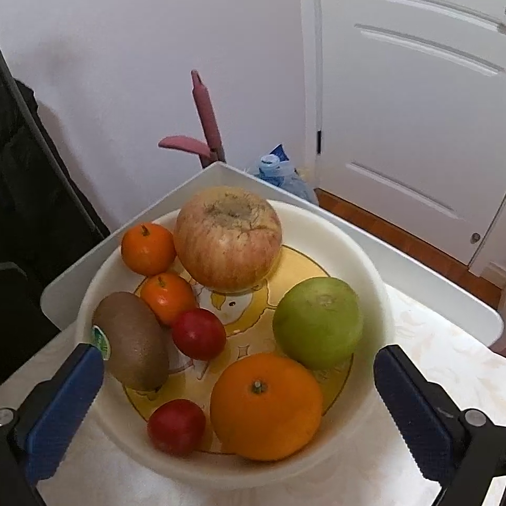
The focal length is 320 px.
Prompt: I'm wondering whether the green fruit at pixel 318,321 is less wide than 2.1 centimetres.
(A) No
(B) Yes
Response: (A)

Prompt: The orange at pixel 265,404 and the white bowl at pixel 306,233: which of them is farther from the lens?
(A) the white bowl
(B) the orange
Response: (A)

Prompt: Find the depth of the green fruit at pixel 318,321.
(A) 15.9 centimetres
(B) 23.8 centimetres
Response: (A)

